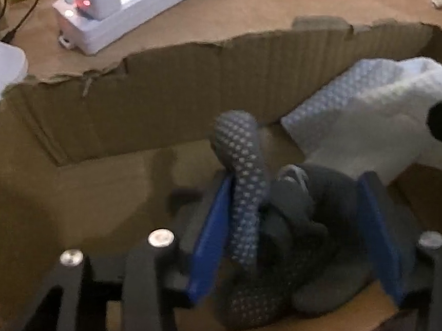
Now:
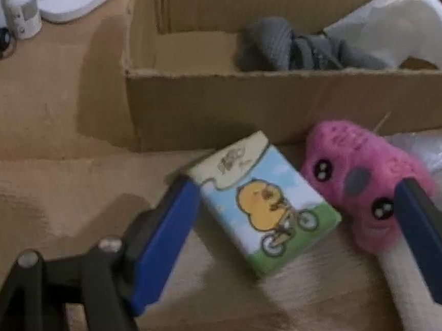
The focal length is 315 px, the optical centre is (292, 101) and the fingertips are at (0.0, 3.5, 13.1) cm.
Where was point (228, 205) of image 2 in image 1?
out of view
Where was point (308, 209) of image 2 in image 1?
out of view
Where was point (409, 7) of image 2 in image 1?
[410, 101]
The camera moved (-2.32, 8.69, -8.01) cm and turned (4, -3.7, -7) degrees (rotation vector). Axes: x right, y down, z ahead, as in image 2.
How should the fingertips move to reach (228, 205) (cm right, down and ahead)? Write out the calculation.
In image 1: out of view, so can't triangulate
Estimated depth ≈ 13.2 cm
Right of the camera ≈ -2.9 cm
Down from the camera ≈ 4.6 cm
From the fingertips = (right, down, depth) - fingertips = (-2.9, 4.6, 13.2) - (0.0, 3.5, 13.1) = (-2.9, 1.1, 0.1) cm
Between the fingers? maybe
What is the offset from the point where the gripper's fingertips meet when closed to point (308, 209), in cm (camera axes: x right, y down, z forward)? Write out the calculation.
In image 1: out of view, so can't triangulate
Estimated depth ≈ 13.8 cm
Right of the camera ≈ 0.7 cm
Down from the camera ≈ 5.0 cm
From the fingertips = (right, down, depth) - fingertips = (0.7, 5.0, 13.8) - (0.0, 3.5, 13.1) = (0.7, 1.5, 0.7) cm
Between the fingers? maybe
